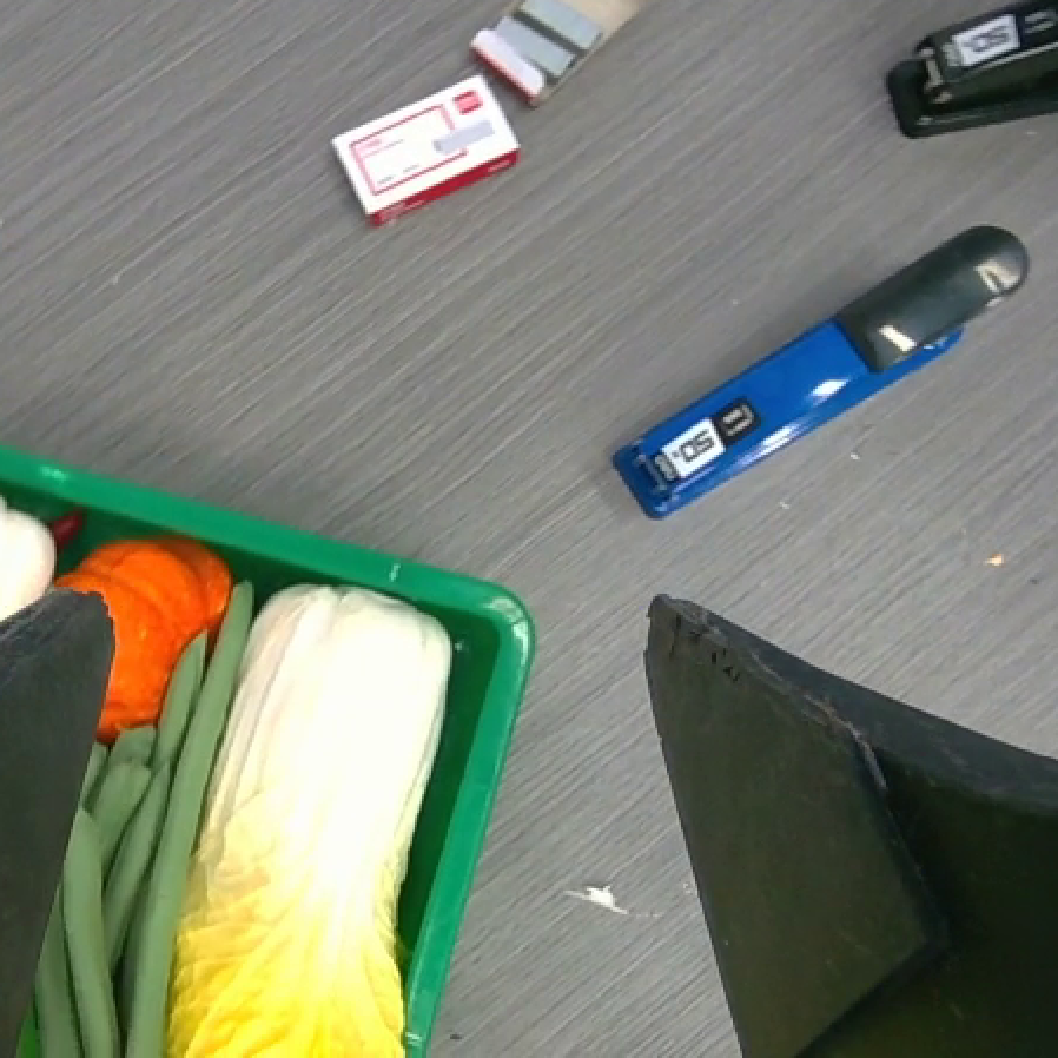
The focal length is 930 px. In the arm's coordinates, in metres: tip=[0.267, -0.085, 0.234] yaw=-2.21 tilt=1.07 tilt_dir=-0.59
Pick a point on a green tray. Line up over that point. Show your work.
Green tray: at (491, 623)
Spot straight below the gripper: (419, 643)
Error right in the picture ≈ 0.023 m
Error up in the picture ≈ 0.007 m
Picture right, in the arm's axes = (cos(yaw), sin(yaw)) = (cos(-2.21), sin(-2.21)) = (-0.597, -0.803)
Picture up, in the arm's axes = (-sin(yaw), cos(yaw)) = (0.803, -0.597)
Move = error right * picture right + error up * picture up = 0.023 * (-0.597, -0.803) + 0.007 * (0.803, -0.597) = (-0.008, -0.023) m
Goal = tip + move = (0.267, -0.085) + (-0.008, -0.023) = (0.259, -0.108) m
Distance to move = sqrt((-0.008)^2 + (-0.023)^2) = 0.024 m
Lined up to begin with (within 0.02 m)? 0.024 >= 0.02, so no
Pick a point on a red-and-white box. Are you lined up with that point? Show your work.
Red-and-white box: at (448, 140)
Spot straight below the gripper: (419, 643)
Error right in the picture ≈ 0.011 m
Error up in the picture ≈ 0.209 m
Picture right, in the arm's axes = (cos(yaw), sin(yaw)) = (cos(-2.21), sin(-2.21)) = (-0.597, -0.803)
Picture up, in the arm's axes = (-sin(yaw), cos(yaw)) = (0.803, -0.597)
Move = error right * picture right + error up * picture up = 0.011 * (-0.597, -0.803) + 0.209 * (0.803, -0.597) = (0.161, -0.134) m
Goal = tip + move = (0.267, -0.085) + (0.161, -0.134) = (0.428, -0.219) m
Distance to move = sqrt(0.161^2 + (-0.134)^2) = 0.209 m
Lined up (within 0.02 m)? 0.209 >= 0.02, so no
